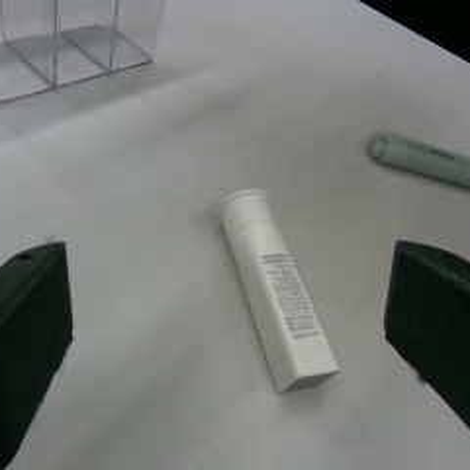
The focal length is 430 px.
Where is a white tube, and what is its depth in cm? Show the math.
Pixel: (277, 290)
Edge pixels: (247, 298), (301, 280)
Span in pixels = sqrt((301 - 247)^2 + (298 - 280)^2) = 57 px
Real span: about 2.4 cm
Distance = focal length * real span / span in pixels = 430 * 2.4 / 57 = 18.1 cm
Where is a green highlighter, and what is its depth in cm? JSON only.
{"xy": [457, 167], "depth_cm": 28.8}
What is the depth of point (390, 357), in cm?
19.1
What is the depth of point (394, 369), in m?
0.188
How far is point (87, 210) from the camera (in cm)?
20.3
